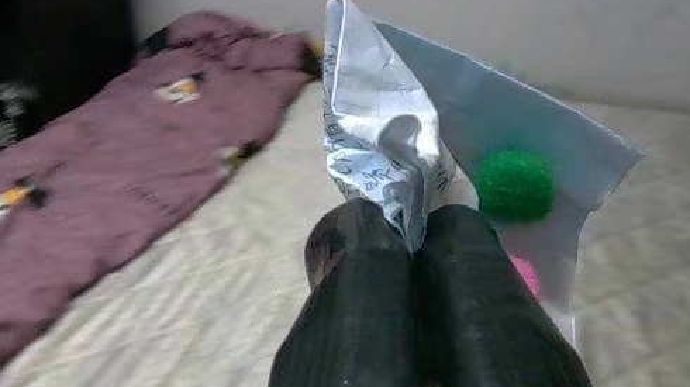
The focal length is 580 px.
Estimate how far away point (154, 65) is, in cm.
128.8
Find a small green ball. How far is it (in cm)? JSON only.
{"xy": [516, 183], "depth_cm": 13.4}
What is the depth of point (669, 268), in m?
0.736
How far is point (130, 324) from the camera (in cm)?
65.2
